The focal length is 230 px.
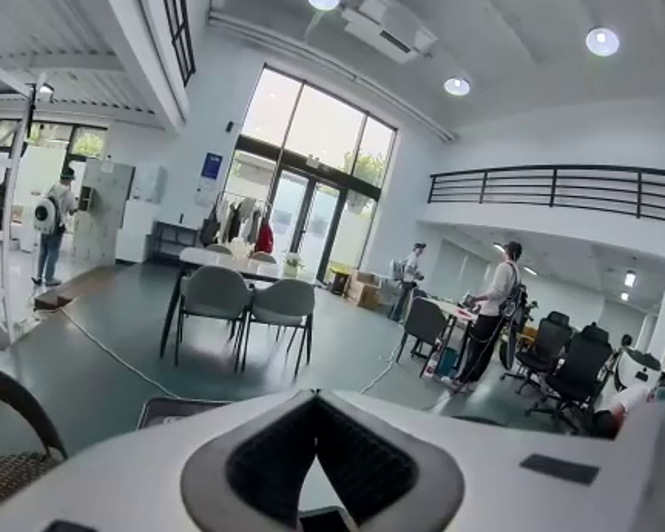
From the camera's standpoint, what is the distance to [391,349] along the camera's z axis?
293.6 centimetres

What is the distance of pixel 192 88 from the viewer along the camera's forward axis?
3411 millimetres

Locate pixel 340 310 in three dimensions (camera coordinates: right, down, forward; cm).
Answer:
(14.1, 79.1, 407.5)

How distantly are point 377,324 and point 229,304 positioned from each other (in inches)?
113.17

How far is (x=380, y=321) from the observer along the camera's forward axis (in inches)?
159.21

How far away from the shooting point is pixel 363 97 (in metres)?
4.760

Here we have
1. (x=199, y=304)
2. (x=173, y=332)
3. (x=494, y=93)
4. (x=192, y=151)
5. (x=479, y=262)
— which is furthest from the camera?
(x=479, y=262)

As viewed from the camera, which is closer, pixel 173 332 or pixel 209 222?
pixel 173 332

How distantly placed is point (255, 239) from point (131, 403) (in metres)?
3.603

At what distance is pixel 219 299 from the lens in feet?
4.607

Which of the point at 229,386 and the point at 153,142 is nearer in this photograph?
the point at 229,386

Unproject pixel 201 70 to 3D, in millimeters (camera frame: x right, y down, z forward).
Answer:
(-2465, -3878, 3393)

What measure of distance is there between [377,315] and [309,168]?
3329 millimetres

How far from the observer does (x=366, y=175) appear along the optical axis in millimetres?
5354

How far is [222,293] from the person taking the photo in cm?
139.1

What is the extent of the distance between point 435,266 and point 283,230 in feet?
13.634

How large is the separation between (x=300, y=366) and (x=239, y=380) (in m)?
0.599

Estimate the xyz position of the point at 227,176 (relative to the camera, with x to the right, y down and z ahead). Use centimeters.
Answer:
(-200.6, -175.8, 411.7)

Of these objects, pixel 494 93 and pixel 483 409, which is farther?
pixel 494 93

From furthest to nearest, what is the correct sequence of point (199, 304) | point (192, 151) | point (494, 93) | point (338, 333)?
point (494, 93), point (192, 151), point (338, 333), point (199, 304)

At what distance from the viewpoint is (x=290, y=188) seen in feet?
15.533

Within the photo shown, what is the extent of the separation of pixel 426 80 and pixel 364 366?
6.197 metres

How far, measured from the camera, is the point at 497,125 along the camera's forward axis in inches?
168.24
